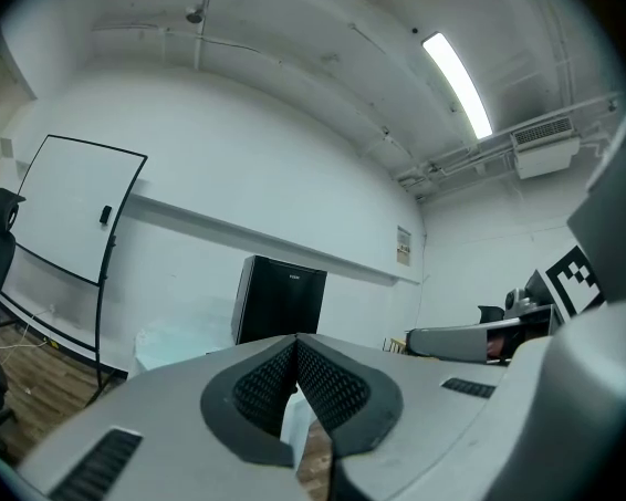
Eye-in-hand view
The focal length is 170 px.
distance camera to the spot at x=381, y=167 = 228.9 cm
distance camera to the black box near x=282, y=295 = 77.6 cm
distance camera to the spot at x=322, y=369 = 7.7 cm
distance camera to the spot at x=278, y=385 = 8.0 cm
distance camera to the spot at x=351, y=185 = 186.4 cm
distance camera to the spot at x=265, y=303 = 73.1 cm
